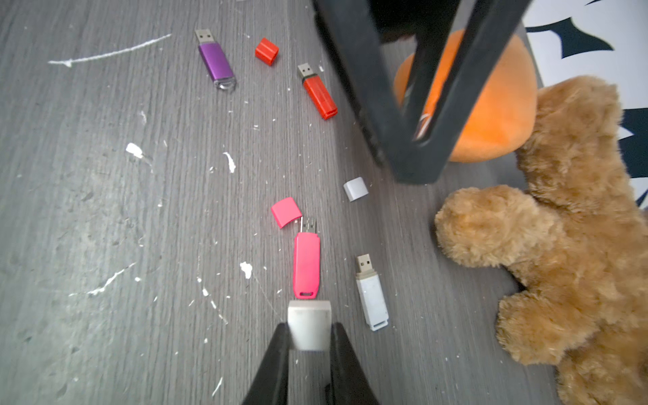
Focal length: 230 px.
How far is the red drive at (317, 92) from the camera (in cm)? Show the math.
True size ≈ 5.7 cm
Opposite edges: (301, 64), (332, 117)
Size in pixels = √((332 - 301)² + (117 - 64)²) = 61 px
Distance from the camera = focal length × true size / size in pixels = 230 × 5.7 / 61 = 21.5 cm
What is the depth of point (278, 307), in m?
0.160
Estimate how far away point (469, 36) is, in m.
0.064
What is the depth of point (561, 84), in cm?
18.9
